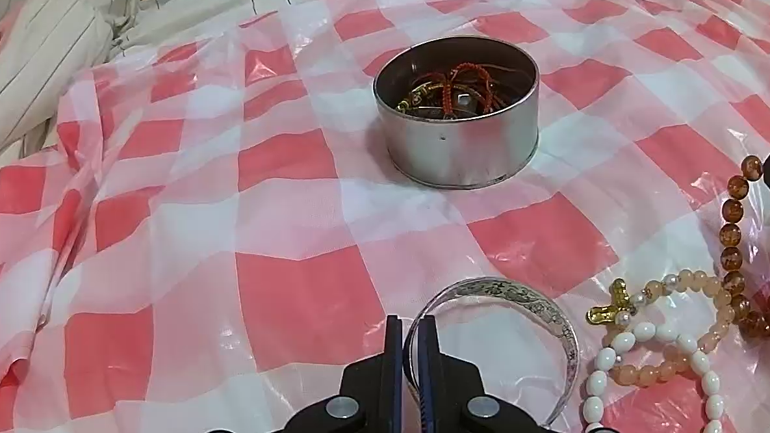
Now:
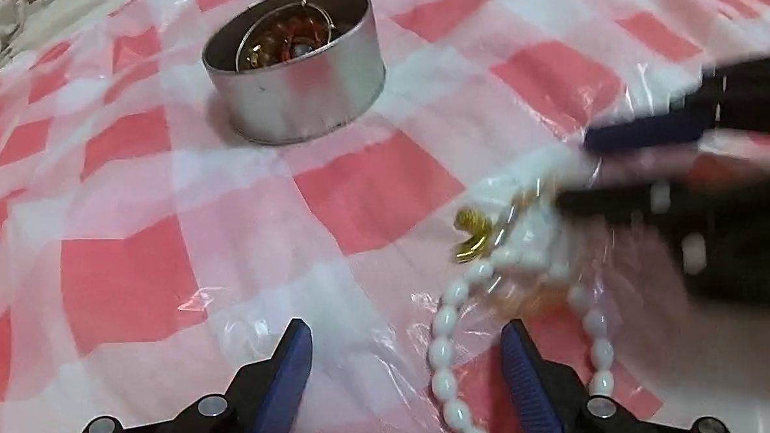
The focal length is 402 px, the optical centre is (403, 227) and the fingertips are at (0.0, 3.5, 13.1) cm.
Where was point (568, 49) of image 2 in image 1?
[698, 134]
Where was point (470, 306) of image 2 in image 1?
[618, 368]
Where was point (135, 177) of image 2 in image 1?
[303, 199]
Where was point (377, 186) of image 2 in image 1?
[545, 245]
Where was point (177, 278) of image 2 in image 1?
[363, 307]
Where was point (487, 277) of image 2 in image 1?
[635, 339]
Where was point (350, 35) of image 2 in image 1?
[524, 100]
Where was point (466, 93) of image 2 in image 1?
[618, 165]
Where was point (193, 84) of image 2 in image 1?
[347, 112]
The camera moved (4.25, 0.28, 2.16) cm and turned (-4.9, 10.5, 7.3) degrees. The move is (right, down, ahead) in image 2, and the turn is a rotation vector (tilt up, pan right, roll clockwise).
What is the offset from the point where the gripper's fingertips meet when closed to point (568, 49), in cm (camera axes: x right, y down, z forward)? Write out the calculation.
In image 1: (698, 134)
Lens distortion: too large to triangulate
Depth ≈ 19.5 cm
Right of the camera ≈ 9.2 cm
Down from the camera ≈ -10.0 cm
Offset = (right, down, depth) - fingertips = (9.2, -10.0, 19.5) - (0.0, 3.5, 13.1) = (9.2, -13.5, 6.4) cm
Would the fingertips close on that exact spot? no
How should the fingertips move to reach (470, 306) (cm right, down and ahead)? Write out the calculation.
In image 1: (618, 368)
Lens distortion: too large to triangulate
Depth ≈ 12.7 cm
Right of the camera = (x - centre x) · depth / focal length = (470 - 403) · 12.7 / 402 = 2.1 cm
Down from the camera = (y - centre y) · depth / focal length = (306 - 227) · 12.7 / 402 = 2.5 cm
Offset = (right, down, depth) - fingertips = (2.1, 2.5, 12.7) - (0.0, 3.5, 13.1) = (2.1, -1.0, -0.4) cm
Would the fingertips close on that exact spot? maybe
